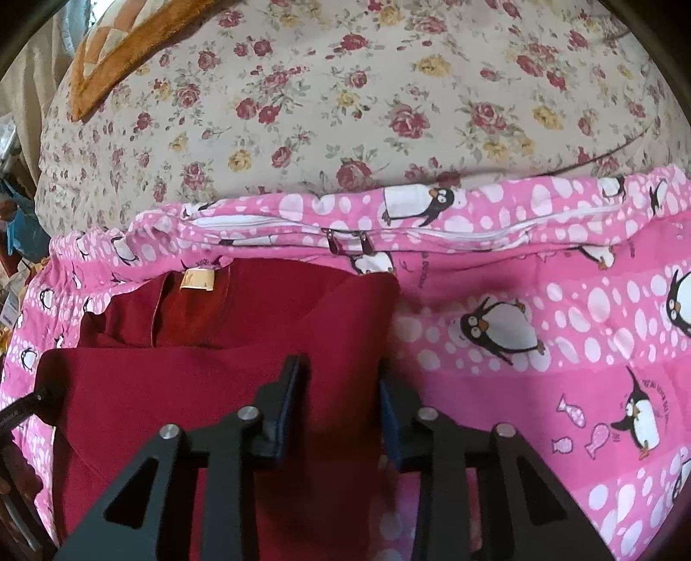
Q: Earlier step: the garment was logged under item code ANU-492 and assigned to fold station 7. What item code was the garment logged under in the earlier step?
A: The garment was logged under item code ANU-492.
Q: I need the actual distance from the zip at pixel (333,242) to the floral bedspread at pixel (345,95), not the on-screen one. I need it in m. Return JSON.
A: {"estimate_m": 0.121}
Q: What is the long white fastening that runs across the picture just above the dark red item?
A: It is a zip with two pulls.
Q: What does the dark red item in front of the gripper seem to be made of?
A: It seems to be made of soft fabric.
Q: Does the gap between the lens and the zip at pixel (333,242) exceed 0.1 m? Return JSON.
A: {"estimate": true}
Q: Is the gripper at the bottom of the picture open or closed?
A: The gripper is open, with a gap between its two fingers.
